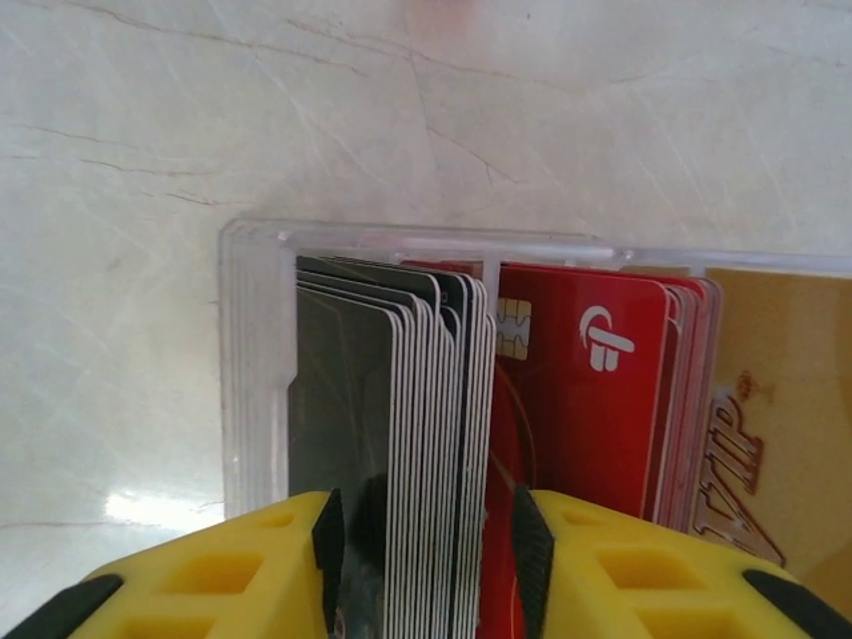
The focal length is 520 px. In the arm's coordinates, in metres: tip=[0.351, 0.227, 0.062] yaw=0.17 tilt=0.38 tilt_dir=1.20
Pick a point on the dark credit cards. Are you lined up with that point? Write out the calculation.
Dark credit cards: at (388, 414)
Going straight down, the gripper lands at: (428, 518)
Offset right in the picture ≈ -0.008 m
Offset up in the picture ≈ 0.023 m
Picture right, in the arm's axes = (cos(yaw), sin(yaw)) = (cos(0.17), sin(0.17)) = (0.986, 0.169)
Picture up, in the arm's axes = (-sin(yaw), cos(yaw)) = (-0.169, 0.986)
Move = offset right · picture right + offset up · picture up = -0.008 · (0.986, 0.169) + 0.023 · (-0.169, 0.986) = (-0.012, 0.021) m
Goal = tip + move = (0.351, 0.227) + (-0.012, 0.021) = (0.339, 0.248) m
Distance to move = √((-0.012)² + 0.021²) = 0.024 m
Lined up (within 0.02 m)? 0.024 ≥ 0.02, so no
